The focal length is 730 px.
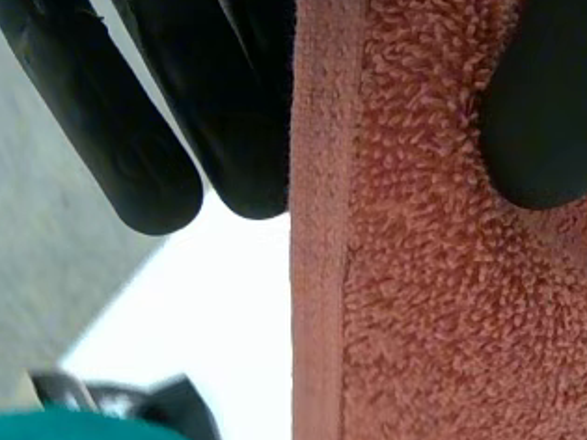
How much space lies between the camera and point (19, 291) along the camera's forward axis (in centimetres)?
71.4

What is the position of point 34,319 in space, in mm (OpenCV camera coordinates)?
(-249, 97, 725)

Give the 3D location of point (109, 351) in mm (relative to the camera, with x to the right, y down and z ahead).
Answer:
(-165, 118, 670)

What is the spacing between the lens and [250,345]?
508mm

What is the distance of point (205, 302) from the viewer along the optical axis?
0.600 meters

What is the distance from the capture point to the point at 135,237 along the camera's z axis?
0.751m

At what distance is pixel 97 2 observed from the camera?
27.39 inches

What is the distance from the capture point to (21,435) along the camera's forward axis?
0.423m

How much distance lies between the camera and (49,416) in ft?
1.415

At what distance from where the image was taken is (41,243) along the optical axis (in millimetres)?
714

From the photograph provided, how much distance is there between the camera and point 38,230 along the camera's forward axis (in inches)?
27.96
